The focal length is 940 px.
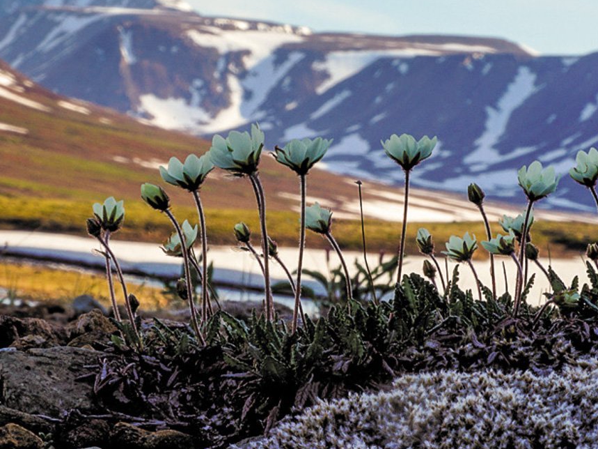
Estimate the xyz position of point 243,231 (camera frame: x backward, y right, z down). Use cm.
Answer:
(-431, -25, 3)

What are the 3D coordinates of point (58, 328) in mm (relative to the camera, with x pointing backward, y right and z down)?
(-5156, -1293, 562)

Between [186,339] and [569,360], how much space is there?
1570 millimetres

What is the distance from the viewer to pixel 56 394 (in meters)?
3.81

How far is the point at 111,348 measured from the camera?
4.20m

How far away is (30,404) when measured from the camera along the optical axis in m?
3.74

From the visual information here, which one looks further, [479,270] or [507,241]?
[479,270]

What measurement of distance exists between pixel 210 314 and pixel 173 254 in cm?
39

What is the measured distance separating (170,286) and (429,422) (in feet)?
9.78

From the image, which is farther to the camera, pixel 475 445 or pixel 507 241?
pixel 507 241

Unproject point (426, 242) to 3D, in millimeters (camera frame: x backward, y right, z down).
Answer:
(-4556, 624, 91)

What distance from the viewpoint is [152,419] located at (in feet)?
12.5

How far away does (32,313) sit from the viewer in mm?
6741

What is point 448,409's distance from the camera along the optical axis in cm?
309

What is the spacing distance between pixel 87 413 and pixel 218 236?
34.0 feet

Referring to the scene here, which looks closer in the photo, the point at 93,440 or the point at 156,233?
the point at 93,440

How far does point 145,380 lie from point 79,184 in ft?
235

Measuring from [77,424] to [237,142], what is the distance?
122cm

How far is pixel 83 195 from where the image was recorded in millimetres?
58475

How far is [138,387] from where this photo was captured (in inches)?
156

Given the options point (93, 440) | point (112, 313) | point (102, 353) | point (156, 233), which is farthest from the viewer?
point (156, 233)

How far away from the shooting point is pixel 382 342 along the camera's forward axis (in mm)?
3764

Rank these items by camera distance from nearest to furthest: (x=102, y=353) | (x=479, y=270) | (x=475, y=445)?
(x=475, y=445) → (x=102, y=353) → (x=479, y=270)
